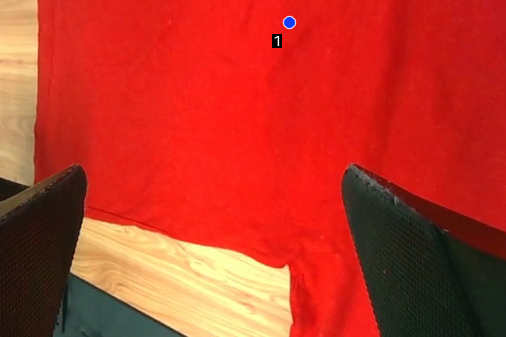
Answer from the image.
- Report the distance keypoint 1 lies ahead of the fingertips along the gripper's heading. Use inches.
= 7.4
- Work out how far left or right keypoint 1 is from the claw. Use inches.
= right 2.2
